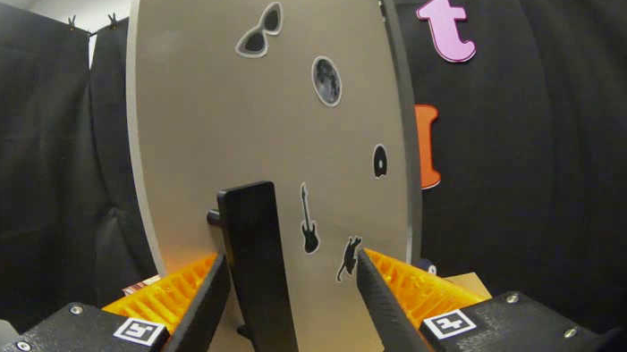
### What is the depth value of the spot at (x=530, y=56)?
About 72.5 cm.

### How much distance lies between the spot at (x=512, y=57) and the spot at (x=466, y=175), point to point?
Best guess: 49.2 cm.

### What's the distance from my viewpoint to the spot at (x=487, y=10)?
73.1 cm, roughly.

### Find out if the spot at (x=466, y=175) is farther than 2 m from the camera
No.

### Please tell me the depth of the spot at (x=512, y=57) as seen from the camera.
Depth: 74.6 cm.

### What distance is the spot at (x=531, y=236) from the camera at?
82.4 cm.

